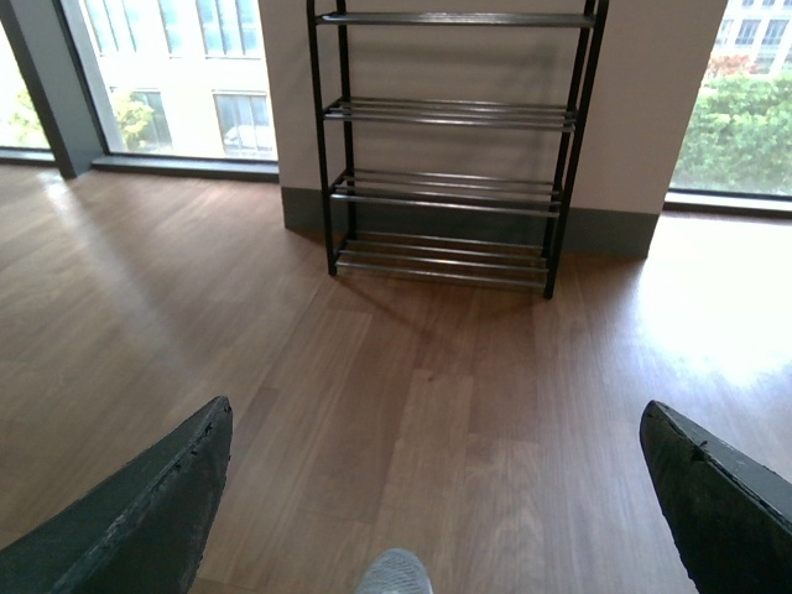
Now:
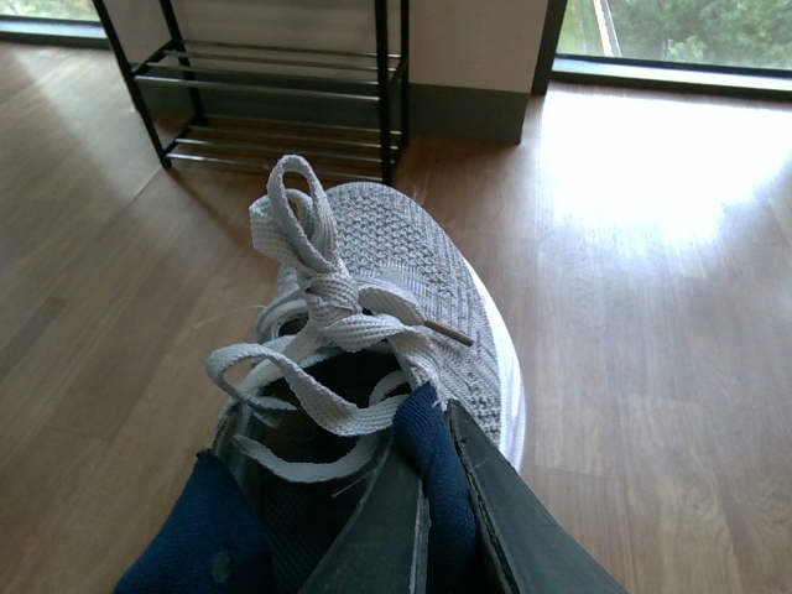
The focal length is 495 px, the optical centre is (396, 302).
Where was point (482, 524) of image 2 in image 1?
on the gripper
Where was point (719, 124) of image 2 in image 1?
[720, 233]
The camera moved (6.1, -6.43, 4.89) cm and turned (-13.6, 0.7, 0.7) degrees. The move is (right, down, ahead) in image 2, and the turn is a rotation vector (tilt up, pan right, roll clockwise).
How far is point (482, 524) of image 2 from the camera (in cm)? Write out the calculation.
Match in image 1: it moves with the camera, so can't triangulate
Depth by eye ≈ 6.7 cm
